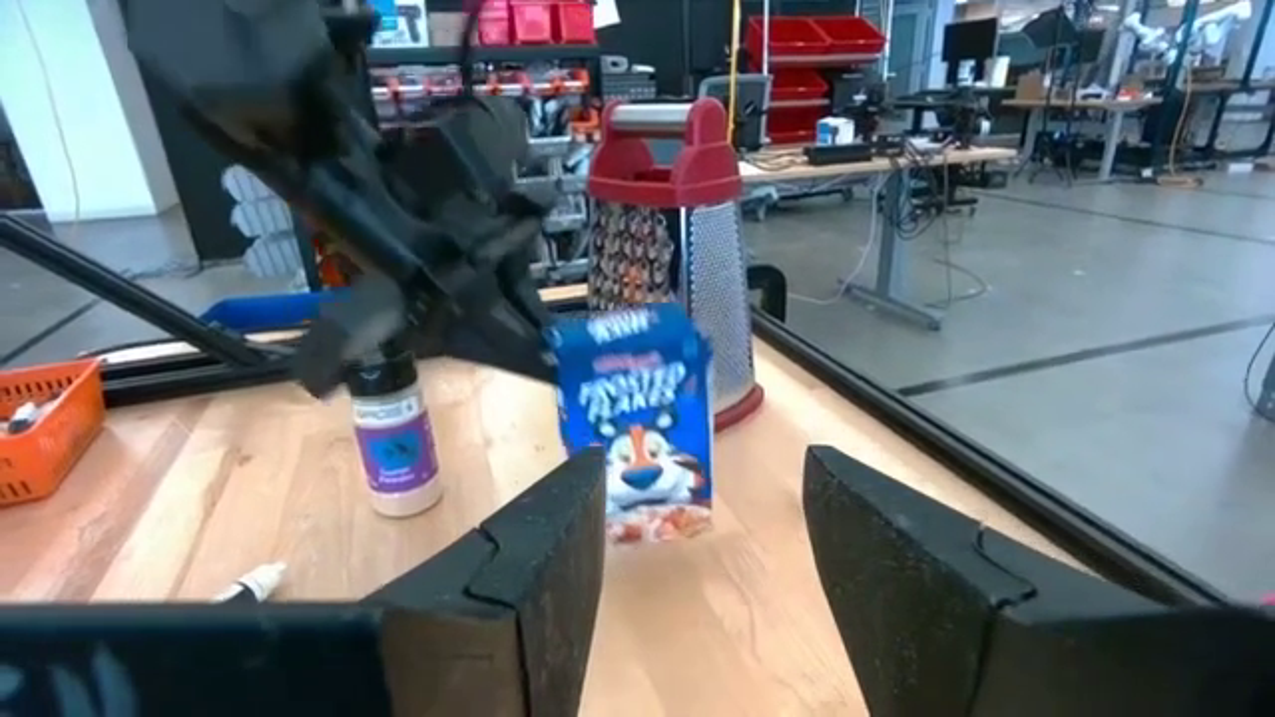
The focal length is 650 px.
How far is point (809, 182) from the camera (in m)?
2.477
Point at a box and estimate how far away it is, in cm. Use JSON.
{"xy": [634, 355], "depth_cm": 30.8}
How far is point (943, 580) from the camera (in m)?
0.065
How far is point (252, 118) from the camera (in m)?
0.249
